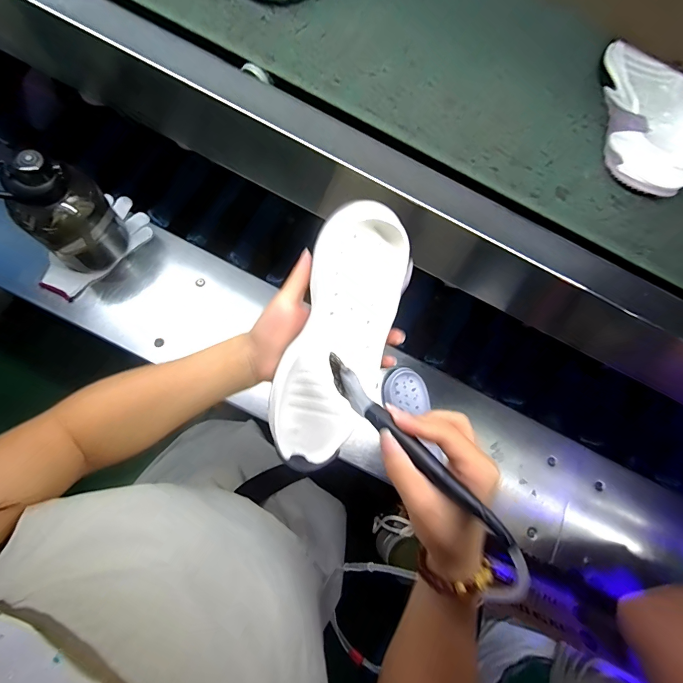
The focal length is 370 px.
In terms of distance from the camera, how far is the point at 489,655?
69.7 centimetres

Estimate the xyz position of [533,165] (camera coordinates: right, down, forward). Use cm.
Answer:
(18.4, -16.9, 35.5)

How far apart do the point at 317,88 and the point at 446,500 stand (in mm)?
358

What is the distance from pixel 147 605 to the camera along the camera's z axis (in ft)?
0.61

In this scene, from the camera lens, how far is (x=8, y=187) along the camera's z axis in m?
0.44

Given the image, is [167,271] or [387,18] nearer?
[387,18]

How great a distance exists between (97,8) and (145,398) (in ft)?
1.08

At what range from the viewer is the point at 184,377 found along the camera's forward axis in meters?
0.32

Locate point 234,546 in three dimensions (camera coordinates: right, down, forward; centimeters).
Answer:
(-7.9, 15.2, 27.5)

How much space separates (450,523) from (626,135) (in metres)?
0.38

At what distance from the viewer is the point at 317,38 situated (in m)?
0.35

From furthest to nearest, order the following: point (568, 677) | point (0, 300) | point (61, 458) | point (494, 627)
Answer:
1. point (0, 300)
2. point (494, 627)
3. point (568, 677)
4. point (61, 458)

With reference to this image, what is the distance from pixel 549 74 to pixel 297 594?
1.793 feet

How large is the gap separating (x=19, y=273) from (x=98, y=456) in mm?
447

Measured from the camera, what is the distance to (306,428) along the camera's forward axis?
0.34 metres

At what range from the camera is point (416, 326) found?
0.83 m

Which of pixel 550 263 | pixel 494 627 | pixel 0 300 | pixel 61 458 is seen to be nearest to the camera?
pixel 61 458

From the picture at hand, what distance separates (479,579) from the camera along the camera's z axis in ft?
0.81

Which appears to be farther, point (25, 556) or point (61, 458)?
point (61, 458)

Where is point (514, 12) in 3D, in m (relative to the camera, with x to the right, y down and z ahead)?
(0.185, -0.351, 0.396)

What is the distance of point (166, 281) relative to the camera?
640 millimetres

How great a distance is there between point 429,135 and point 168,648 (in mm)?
410

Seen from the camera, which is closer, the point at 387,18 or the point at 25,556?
the point at 25,556
